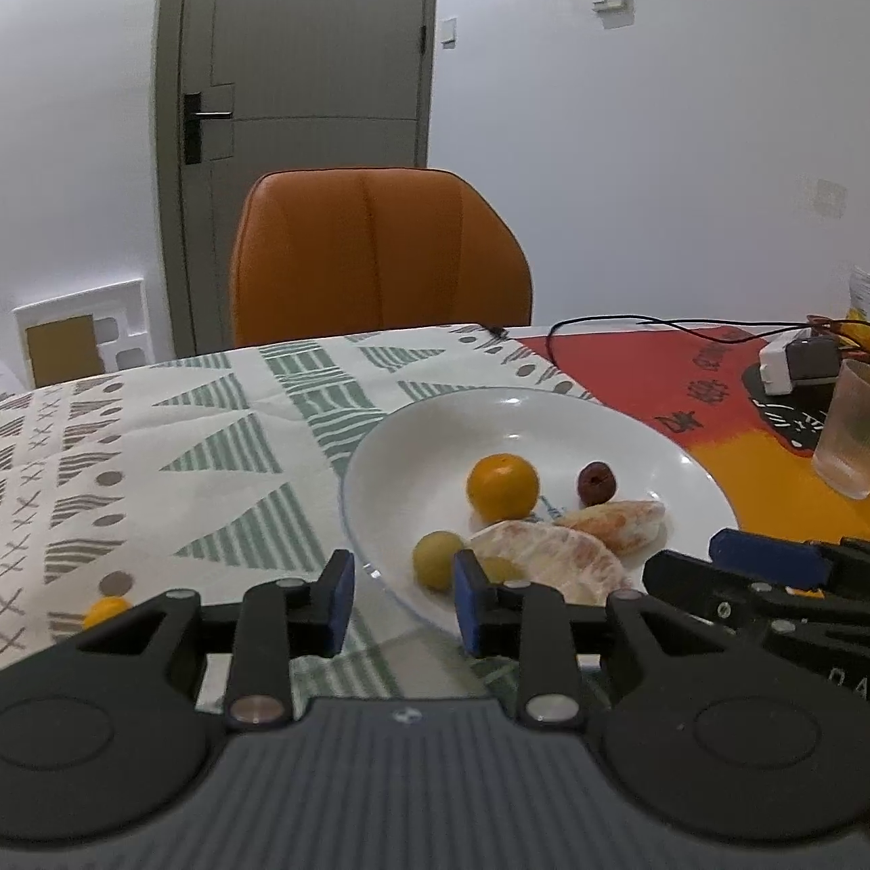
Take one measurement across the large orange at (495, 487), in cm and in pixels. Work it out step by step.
Real size ~ 3.8 cm
Edges: (466, 492), (539, 481)
Size in pixels = sqrt((539 - 466)**2 + (492 - 481)**2) = 74 px
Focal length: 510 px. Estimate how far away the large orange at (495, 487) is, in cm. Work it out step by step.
Distance = focal length * real size / size in pixels = 510 * 3.8 / 74 = 26.2 cm
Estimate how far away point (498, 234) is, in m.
0.75
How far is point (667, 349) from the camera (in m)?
0.54
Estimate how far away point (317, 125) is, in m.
1.35
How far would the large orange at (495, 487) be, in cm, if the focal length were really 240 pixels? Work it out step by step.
Distance = focal length * real size / size in pixels = 240 * 3.8 / 74 = 12.3 cm
